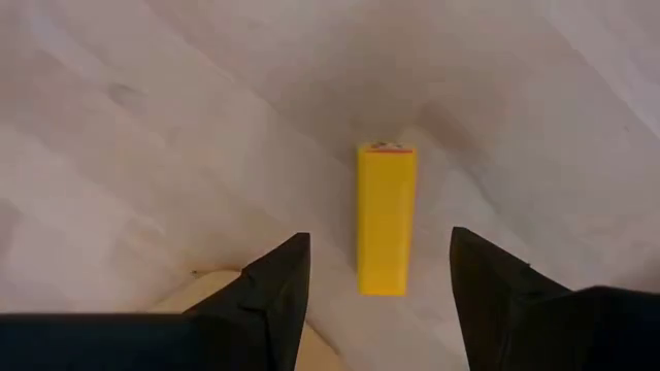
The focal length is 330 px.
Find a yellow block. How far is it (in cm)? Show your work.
Location: (386, 160)
Opposite edges: (358, 219), (411, 219)
Apparent size = 411 − 358 = 53 px
Real size ≈ 2.3 cm
Distance from the camera = focal length × real size ÷ apparent size = 330 × 2.3 ÷ 53 = 14.3 cm
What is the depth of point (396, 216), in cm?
14.1
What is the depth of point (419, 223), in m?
0.165
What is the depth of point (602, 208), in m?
0.153
